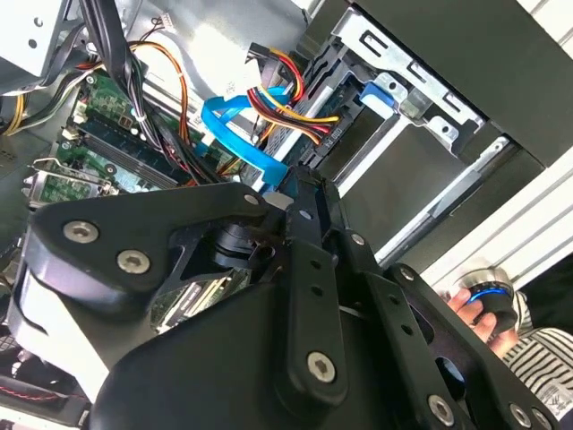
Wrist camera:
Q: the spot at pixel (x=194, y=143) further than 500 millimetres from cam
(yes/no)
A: no
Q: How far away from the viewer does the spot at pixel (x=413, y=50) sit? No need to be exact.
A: 14 centimetres
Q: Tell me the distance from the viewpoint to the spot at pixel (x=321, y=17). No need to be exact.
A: 14 centimetres
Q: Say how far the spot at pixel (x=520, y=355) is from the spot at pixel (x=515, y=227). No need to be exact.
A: 45 centimetres
